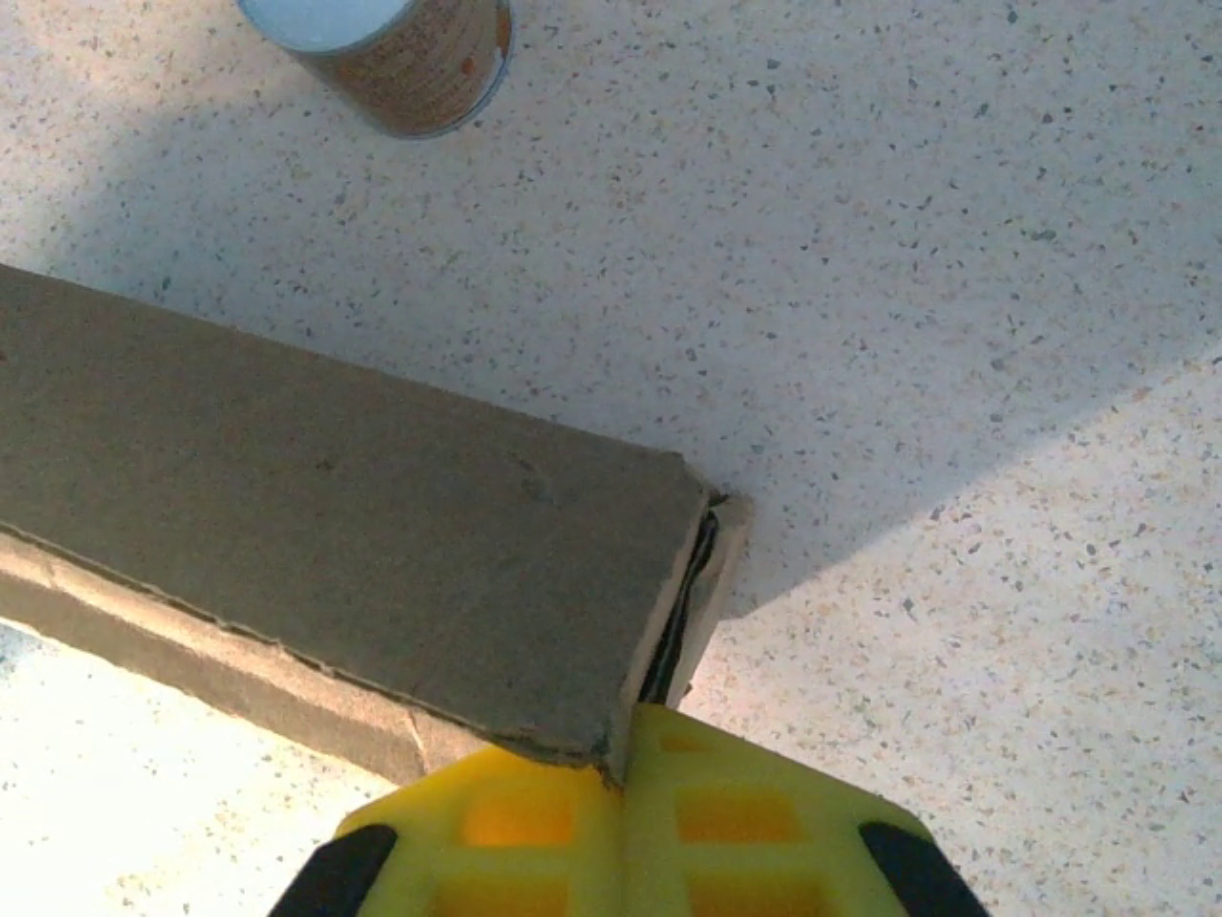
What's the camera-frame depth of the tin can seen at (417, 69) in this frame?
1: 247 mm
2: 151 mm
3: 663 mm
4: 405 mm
1
